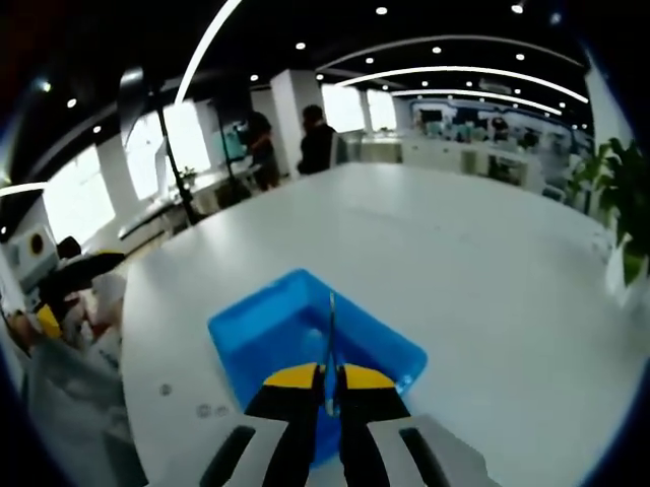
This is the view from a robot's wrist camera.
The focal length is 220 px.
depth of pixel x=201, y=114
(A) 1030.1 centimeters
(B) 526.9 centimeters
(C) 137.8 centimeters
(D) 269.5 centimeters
D
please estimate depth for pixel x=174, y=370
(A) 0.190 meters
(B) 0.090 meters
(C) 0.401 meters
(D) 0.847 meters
A
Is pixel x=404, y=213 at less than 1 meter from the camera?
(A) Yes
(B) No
A
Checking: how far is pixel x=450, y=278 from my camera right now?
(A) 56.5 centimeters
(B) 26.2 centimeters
B
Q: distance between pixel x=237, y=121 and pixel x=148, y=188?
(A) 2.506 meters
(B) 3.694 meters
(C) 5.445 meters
A
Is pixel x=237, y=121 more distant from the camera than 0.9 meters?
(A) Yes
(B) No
A
